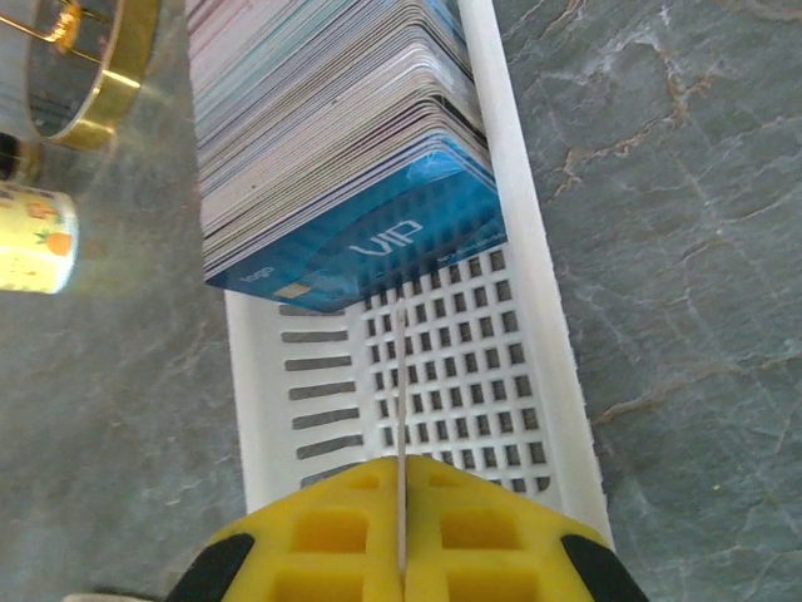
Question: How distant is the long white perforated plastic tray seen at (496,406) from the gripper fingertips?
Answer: about 59 millimeters

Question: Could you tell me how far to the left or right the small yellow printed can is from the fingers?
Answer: 242 millimeters left

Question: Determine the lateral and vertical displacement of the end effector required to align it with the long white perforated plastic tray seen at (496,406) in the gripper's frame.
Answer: 27 millimeters right, 21 millimeters down

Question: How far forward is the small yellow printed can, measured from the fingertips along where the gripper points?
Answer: about 240 millimeters

